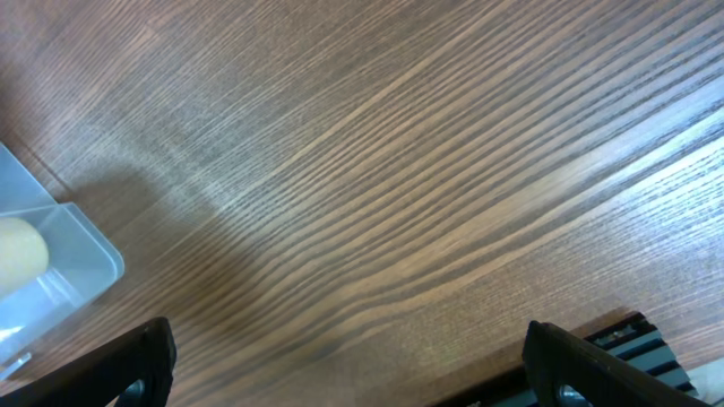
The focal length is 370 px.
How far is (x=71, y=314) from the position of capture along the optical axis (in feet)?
1.09

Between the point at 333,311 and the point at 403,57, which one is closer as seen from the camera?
the point at 403,57

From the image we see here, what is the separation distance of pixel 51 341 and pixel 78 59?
0.867 feet

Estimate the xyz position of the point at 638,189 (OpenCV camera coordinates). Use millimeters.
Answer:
(178, -8, 232)

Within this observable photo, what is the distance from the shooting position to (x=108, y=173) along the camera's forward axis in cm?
28.6

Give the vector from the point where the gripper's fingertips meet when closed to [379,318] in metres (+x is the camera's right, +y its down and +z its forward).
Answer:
(0.016, 0.055, 0.190)

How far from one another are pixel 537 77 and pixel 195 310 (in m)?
0.31

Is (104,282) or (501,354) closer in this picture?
(501,354)

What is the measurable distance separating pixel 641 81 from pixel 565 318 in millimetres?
163

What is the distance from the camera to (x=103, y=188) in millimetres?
291

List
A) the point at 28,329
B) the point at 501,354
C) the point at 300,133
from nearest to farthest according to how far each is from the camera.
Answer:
the point at 300,133 < the point at 501,354 < the point at 28,329

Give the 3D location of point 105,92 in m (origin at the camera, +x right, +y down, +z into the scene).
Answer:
(-0.187, -0.081, 0.268)

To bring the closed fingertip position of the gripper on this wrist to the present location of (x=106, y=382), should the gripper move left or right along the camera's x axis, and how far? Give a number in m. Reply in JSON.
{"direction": "left", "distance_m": 0.049}

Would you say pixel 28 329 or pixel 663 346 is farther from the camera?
pixel 28 329

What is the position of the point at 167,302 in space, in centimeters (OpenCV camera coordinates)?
(-16.3, 8.5, 31.1)

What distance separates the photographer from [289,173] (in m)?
0.26

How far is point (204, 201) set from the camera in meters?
0.28

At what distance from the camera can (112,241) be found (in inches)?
11.94

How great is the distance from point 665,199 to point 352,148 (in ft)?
0.67

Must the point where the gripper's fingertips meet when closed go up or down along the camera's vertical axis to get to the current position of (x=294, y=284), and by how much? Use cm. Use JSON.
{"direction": "down", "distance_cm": 2.9}

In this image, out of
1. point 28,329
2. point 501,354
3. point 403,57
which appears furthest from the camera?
point 28,329

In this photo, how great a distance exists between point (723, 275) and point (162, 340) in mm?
323

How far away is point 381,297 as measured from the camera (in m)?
0.28

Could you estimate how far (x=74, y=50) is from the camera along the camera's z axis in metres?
0.26

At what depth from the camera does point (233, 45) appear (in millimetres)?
245

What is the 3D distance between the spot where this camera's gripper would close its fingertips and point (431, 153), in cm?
17.1

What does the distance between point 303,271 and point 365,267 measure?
0.05 metres
